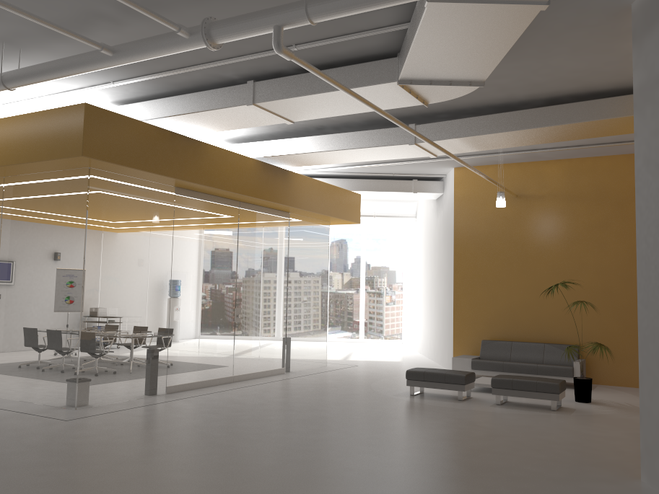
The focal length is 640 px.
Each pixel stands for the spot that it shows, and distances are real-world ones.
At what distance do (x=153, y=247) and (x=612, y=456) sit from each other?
22.2 ft

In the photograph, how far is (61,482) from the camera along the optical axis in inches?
210

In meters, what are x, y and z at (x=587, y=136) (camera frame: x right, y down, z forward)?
(3.86, -1.66, 9.64)

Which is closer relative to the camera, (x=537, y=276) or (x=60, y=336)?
(x=60, y=336)

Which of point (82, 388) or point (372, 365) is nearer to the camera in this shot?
point (82, 388)

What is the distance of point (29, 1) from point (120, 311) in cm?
443

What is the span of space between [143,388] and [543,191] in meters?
8.76

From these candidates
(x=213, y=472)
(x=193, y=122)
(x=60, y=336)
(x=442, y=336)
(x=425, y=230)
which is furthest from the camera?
(x=425, y=230)

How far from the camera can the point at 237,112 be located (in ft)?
29.1

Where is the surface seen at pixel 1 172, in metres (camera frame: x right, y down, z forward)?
(-4.82, -1.09, 9.33)

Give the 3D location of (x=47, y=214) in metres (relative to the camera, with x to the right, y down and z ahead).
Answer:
(-4.02, -0.46, 9.08)

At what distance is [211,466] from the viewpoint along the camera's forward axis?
5.96 metres

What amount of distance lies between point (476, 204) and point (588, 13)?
25.2ft

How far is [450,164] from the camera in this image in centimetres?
1398

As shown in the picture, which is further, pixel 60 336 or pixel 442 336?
pixel 442 336

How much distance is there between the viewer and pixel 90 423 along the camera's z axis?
7672 mm

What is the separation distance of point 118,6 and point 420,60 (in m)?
3.18

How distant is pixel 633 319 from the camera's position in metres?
12.3

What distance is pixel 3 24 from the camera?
6967mm

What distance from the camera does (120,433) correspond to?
7184 mm

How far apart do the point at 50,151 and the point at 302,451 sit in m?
5.07

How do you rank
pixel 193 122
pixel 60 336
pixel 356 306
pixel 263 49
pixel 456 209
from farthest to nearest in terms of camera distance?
pixel 356 306
pixel 456 209
pixel 193 122
pixel 60 336
pixel 263 49

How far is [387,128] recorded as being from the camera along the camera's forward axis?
1030cm
